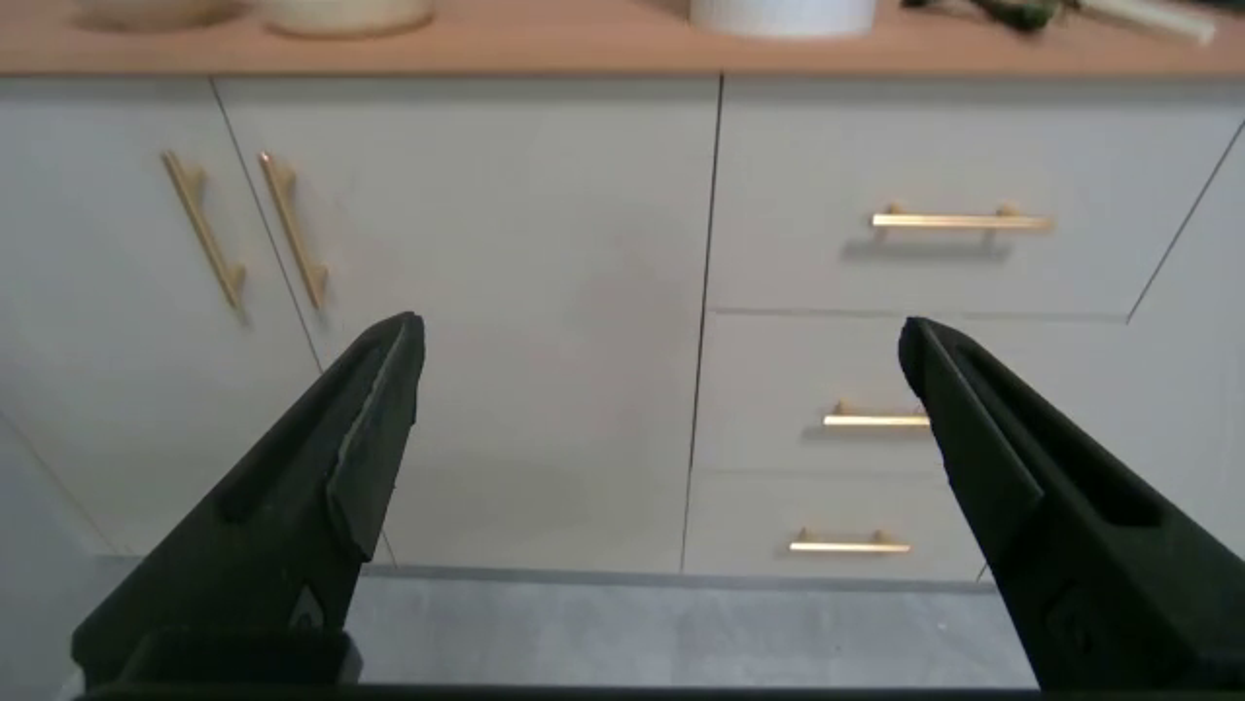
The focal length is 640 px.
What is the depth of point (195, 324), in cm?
60.6
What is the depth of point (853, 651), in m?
0.83
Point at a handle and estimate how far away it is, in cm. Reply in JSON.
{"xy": [279, 176], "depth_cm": 50.1}
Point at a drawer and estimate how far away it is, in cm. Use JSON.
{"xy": [1092, 156], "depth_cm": 47.9}
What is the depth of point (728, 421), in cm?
64.2
